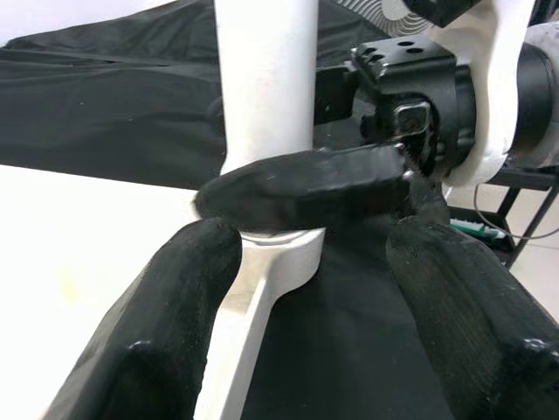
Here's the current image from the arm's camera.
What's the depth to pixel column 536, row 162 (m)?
0.148
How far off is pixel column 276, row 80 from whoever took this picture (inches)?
5.6
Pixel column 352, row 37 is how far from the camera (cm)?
59.5
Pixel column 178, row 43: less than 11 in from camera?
No.
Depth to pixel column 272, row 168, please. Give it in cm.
12.0
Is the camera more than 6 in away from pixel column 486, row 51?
No.
